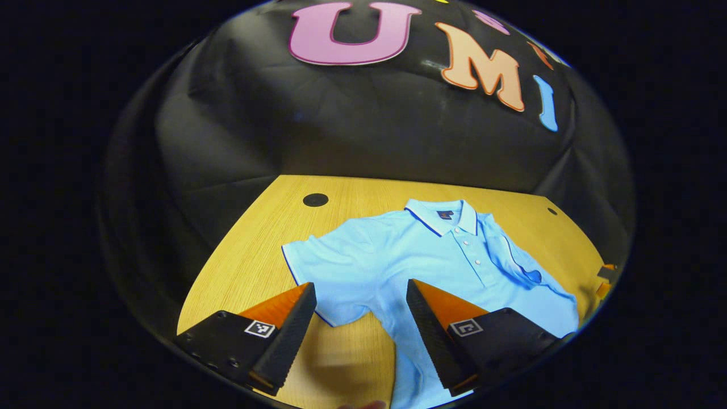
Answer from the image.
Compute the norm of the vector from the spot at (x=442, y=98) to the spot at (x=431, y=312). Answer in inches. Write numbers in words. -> eighteen inches
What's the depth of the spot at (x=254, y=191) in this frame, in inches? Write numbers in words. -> seventeen inches
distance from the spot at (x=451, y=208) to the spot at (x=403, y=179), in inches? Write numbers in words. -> six inches
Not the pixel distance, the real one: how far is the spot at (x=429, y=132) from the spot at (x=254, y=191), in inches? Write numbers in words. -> nineteen inches
